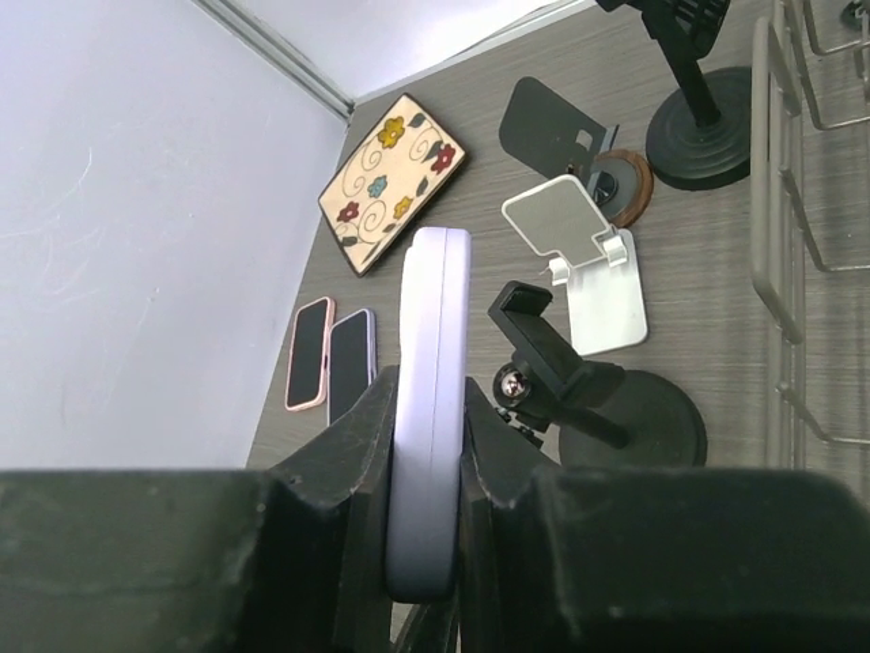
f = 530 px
1. Report the distance the black clamp phone stand @ (541, 340) lies ahead of the fingertips along the gripper's heading.
0.088 m
2. Do I correct left or right to get aligned with the black clamp phone stand @ (541, 340)?
right
